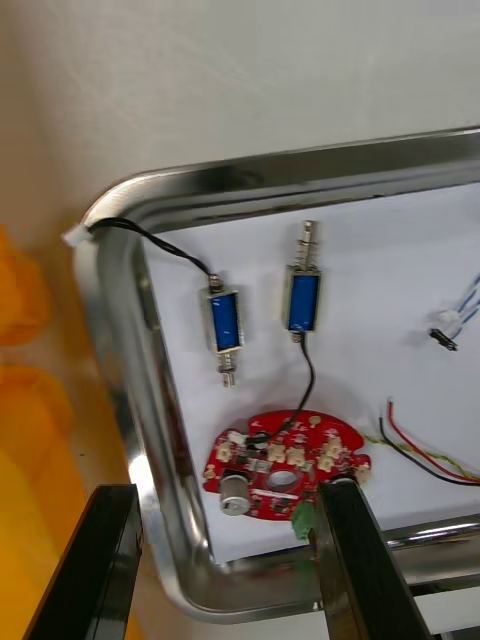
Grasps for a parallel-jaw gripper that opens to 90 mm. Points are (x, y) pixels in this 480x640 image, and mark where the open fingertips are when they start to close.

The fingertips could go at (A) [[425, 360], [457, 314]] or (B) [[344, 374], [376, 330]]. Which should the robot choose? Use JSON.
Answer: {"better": "A", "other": "misses"}

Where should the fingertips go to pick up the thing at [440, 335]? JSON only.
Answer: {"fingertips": [[420, 357], [460, 319]]}

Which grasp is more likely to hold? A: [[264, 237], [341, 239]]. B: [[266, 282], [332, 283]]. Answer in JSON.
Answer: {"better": "B", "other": "slips"}

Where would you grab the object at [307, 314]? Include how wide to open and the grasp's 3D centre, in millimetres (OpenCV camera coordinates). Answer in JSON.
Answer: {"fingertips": [[261, 288], [336, 289]], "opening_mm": 37, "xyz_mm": [33, -10, 191]}

